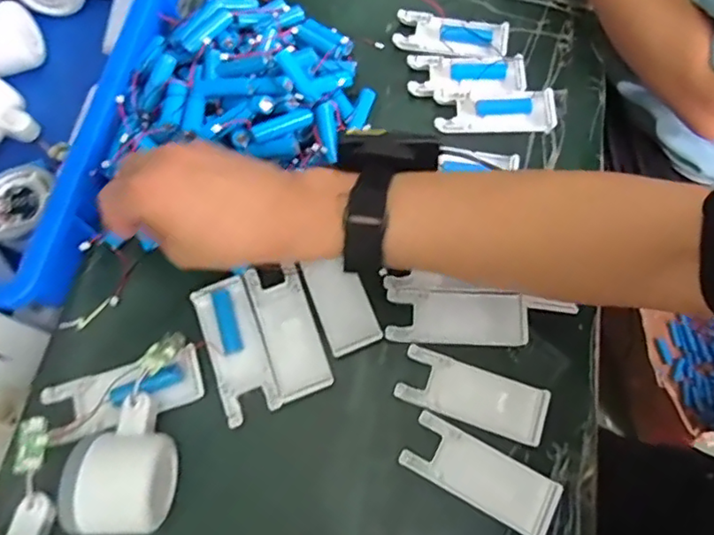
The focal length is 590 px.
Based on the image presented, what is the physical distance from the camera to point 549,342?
444 mm

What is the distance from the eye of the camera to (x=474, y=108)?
51.0cm

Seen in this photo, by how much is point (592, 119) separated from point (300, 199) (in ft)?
1.00

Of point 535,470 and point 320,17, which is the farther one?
point 320,17

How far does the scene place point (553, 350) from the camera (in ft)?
1.45

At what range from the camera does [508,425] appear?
16.75 inches

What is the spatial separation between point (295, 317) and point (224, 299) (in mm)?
56

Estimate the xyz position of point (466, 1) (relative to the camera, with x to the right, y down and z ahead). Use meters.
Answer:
(0.111, -0.269, 0.566)

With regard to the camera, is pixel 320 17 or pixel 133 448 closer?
pixel 133 448

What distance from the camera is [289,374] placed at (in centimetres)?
44.7

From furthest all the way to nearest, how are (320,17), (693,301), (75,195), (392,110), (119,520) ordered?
(320,17)
(392,110)
(75,195)
(119,520)
(693,301)

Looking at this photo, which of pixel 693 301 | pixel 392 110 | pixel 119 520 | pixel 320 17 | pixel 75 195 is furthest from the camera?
pixel 320 17

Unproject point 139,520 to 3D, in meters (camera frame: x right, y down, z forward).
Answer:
(-0.131, 0.153, 0.391)

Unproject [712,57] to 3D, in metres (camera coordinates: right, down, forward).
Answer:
(0.280, -0.164, 0.431)

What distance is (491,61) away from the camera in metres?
0.52

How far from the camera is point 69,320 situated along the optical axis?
1.526 ft

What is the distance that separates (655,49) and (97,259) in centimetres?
48.8

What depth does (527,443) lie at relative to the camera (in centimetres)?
41.9

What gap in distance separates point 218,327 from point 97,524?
14.1 cm

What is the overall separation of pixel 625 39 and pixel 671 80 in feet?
0.20

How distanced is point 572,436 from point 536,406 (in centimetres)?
3.3

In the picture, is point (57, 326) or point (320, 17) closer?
point (57, 326)

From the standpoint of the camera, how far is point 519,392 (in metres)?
0.43
